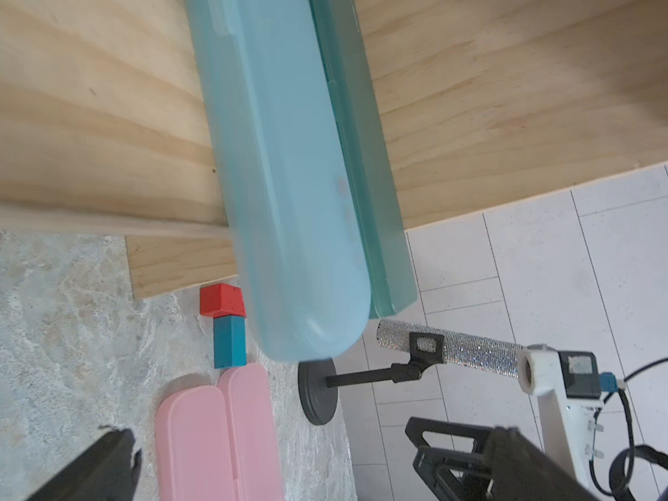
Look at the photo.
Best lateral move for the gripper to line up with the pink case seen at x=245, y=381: left.
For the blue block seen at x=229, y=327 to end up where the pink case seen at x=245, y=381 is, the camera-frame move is 0.012m to the right, 0.063m down and 0.023m forward.
